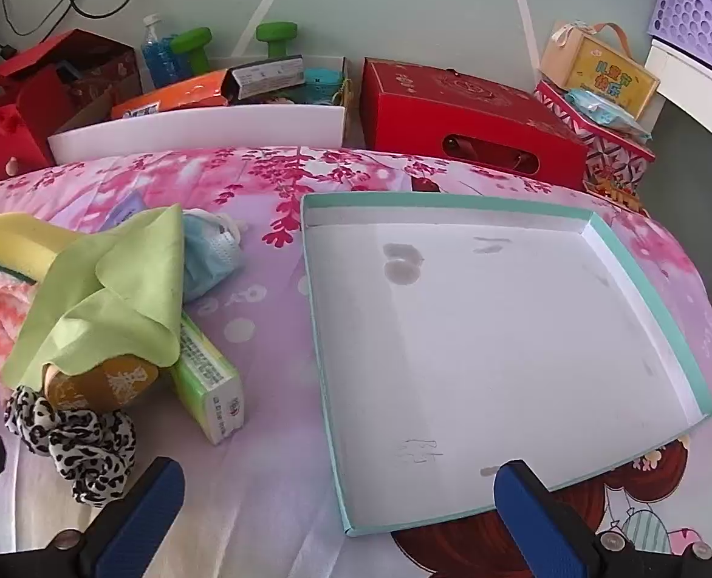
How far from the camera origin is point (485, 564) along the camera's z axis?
141mm

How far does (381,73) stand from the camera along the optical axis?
1.663 ft

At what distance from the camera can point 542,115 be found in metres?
0.525

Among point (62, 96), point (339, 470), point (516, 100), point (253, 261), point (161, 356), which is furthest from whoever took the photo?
point (516, 100)

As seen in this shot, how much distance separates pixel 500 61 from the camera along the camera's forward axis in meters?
0.602

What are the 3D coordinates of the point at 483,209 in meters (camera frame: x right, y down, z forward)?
(0.111, -0.072, 0.312)

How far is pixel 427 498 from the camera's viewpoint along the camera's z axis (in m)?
0.164

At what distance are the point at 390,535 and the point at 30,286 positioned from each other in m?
0.250

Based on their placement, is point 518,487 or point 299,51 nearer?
point 518,487

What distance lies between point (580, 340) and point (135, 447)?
0.303 metres

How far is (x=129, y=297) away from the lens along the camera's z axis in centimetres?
17.3

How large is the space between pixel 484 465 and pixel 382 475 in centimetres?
5.7

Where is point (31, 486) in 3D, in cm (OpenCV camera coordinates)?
(-18.5, 10.2, 12.9)

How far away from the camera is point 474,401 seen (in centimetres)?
20.4

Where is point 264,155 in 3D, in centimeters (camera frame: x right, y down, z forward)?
(-9.4, -14.5, 37.3)

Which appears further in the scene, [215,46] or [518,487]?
[215,46]

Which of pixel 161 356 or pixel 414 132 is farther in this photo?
pixel 414 132

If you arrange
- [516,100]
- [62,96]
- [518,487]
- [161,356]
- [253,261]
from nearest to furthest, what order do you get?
[518,487]
[161,356]
[253,261]
[62,96]
[516,100]

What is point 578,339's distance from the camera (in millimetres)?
244

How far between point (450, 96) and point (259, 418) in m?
0.489

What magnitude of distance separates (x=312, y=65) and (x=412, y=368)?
62.0 cm

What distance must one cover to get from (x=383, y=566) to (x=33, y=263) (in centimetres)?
27.0

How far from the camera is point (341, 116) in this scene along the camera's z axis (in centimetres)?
40.0
